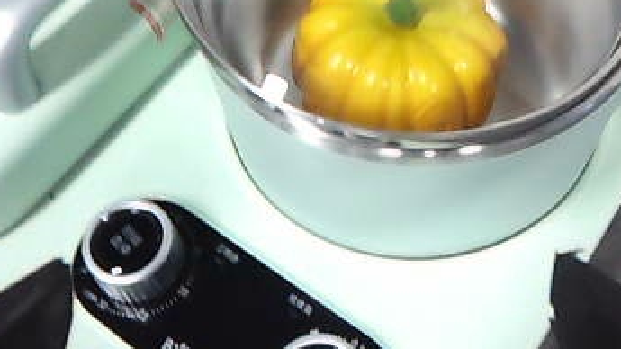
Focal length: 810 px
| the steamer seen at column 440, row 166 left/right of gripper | Right. |
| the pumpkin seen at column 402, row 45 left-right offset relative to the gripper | 3 cm right. |
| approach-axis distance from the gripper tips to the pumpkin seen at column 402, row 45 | 17 cm. |
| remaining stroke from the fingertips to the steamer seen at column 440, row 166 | 10 cm. |
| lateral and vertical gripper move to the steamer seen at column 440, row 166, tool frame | 4 cm right, 3 cm down. |
